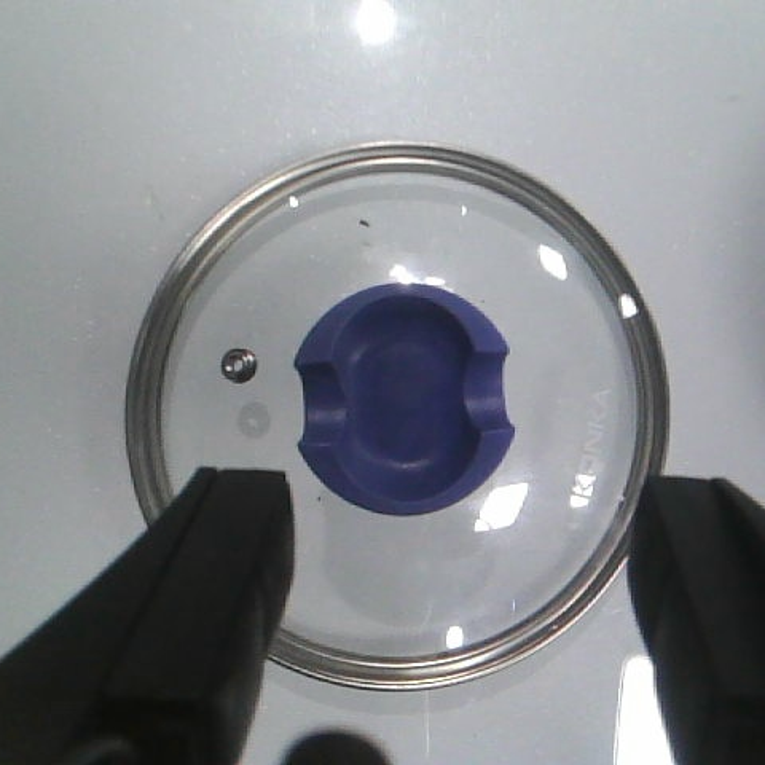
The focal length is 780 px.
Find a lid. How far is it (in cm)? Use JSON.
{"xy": [397, 327], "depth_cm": 21.2}
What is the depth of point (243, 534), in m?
0.094
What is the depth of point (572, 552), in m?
0.258
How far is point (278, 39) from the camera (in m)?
0.274
